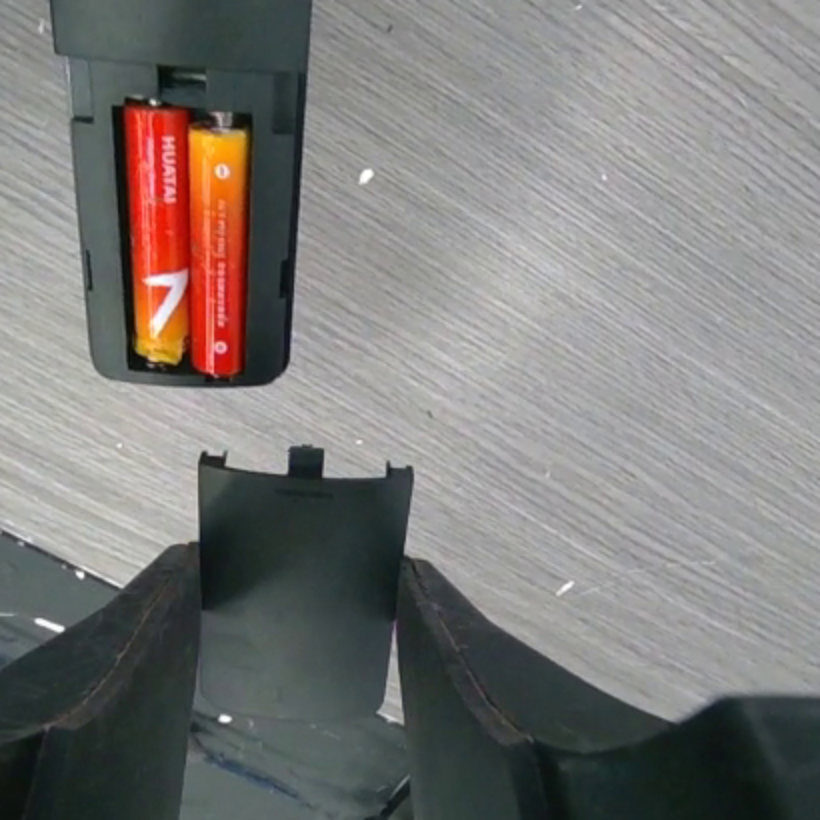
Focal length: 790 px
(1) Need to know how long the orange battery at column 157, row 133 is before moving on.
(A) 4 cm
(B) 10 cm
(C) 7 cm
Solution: (A) 4 cm
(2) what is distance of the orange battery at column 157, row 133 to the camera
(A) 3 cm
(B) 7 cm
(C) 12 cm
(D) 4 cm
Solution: (C) 12 cm
